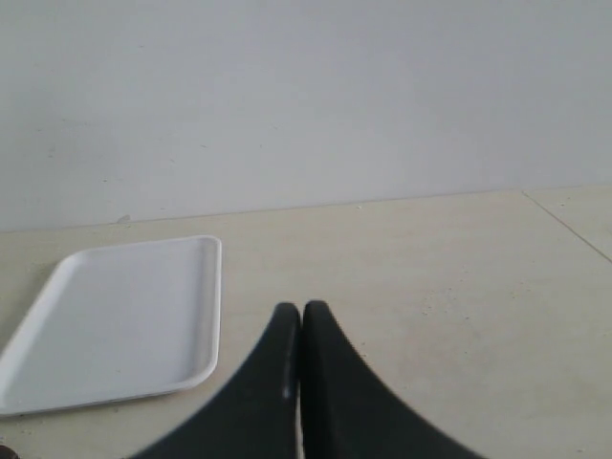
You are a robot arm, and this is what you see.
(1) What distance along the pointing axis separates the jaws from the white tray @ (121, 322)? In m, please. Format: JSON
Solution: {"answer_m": 0.304}
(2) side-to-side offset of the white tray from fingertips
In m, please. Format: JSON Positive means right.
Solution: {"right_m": -0.177}
